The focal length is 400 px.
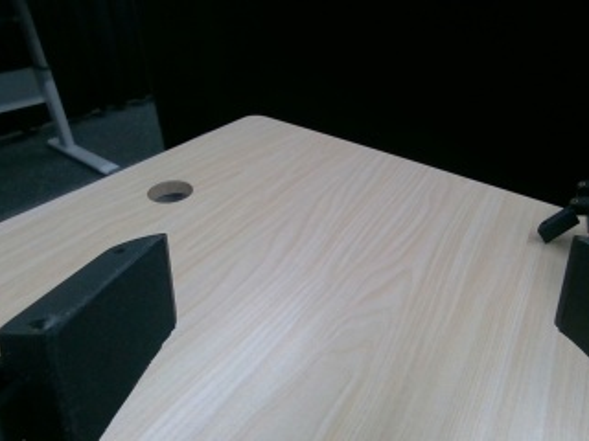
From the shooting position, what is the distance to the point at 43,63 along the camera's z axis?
69.37 inches

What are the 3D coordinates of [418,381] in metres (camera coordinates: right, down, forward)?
(0.087, 0.113, 0.272)

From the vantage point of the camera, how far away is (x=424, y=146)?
892 millimetres

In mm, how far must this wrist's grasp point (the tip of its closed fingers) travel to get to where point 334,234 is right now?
298

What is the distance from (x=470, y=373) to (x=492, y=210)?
0.237 meters

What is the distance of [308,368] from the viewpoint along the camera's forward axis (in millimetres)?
282

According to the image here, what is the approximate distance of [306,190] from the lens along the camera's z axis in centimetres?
47.7

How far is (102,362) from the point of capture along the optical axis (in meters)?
0.069

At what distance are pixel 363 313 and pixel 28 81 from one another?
201.0 cm

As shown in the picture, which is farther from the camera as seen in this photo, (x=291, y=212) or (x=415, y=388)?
(x=291, y=212)

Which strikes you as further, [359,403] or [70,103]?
[70,103]

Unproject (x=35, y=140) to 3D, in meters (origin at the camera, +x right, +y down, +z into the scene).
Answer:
(-1.283, -0.400, 2.104)

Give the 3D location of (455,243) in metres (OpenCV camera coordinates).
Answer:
(0.166, 0.024, 0.398)

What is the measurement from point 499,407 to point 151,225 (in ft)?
1.135

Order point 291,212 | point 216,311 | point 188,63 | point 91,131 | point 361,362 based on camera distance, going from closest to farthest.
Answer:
point 361,362, point 216,311, point 291,212, point 188,63, point 91,131

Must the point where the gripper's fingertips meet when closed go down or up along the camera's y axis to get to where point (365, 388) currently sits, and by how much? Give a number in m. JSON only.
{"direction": "down", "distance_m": 0.107}

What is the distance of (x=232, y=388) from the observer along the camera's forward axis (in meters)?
0.270

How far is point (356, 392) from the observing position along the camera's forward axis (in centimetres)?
26.6

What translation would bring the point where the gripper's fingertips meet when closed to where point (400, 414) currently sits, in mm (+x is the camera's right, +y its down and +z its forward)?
(49, 119, 141)

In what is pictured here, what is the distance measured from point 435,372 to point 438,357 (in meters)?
0.013

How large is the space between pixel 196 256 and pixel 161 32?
1230 mm

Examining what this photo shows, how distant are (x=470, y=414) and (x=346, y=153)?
380mm

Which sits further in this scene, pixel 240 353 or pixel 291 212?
pixel 291 212

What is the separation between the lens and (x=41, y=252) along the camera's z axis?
38.2 cm

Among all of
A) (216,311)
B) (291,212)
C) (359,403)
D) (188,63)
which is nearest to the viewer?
(359,403)

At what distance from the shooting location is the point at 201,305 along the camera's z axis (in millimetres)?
330

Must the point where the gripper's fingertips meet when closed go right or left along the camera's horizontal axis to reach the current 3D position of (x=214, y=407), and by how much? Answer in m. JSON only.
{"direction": "left", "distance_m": 0.070}
